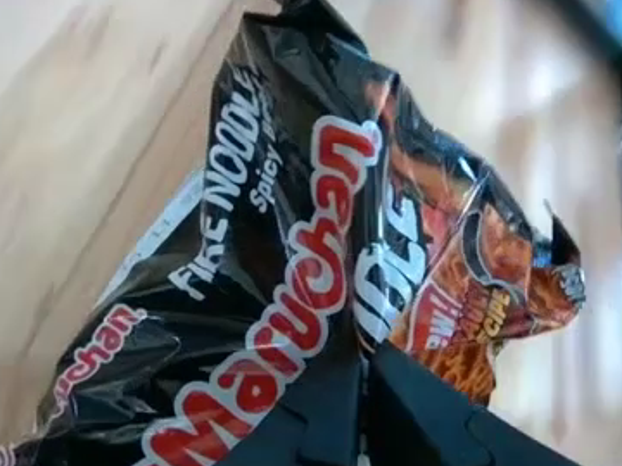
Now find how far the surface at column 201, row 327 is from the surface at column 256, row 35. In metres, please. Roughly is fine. About 0.07 metres.
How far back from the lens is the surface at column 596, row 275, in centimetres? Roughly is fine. Its depth is about 45 centimetres.
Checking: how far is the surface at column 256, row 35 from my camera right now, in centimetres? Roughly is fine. 13 centimetres.
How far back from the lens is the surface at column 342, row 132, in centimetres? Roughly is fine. Roughly 11 centimetres.
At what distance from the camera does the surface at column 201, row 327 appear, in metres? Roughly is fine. 0.10 metres, roughly.
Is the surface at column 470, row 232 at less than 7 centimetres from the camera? No.
